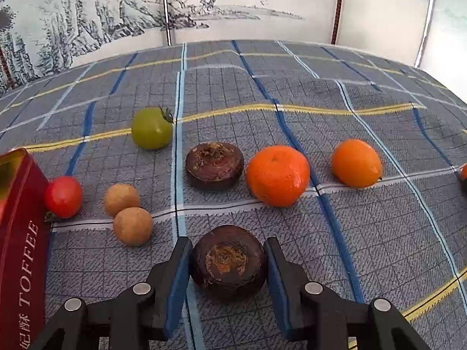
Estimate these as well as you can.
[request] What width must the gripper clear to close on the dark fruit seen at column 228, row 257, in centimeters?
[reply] About 3.6 centimeters.
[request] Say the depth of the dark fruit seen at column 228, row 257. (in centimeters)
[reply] About 10.1 centimeters.
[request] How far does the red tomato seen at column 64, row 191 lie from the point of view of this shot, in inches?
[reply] About 5.4 inches.
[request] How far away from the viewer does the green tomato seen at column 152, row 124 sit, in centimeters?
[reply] About 17.8 centimeters.
